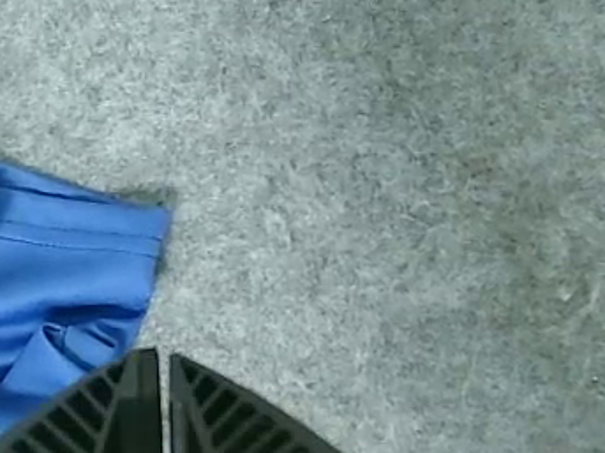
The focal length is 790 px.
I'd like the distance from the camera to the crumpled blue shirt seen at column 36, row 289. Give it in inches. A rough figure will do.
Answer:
10 in
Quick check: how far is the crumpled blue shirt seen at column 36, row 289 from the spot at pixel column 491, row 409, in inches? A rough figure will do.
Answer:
6 in
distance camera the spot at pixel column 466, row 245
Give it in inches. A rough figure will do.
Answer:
11 in
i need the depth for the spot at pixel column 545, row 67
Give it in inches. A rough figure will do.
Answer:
11 in
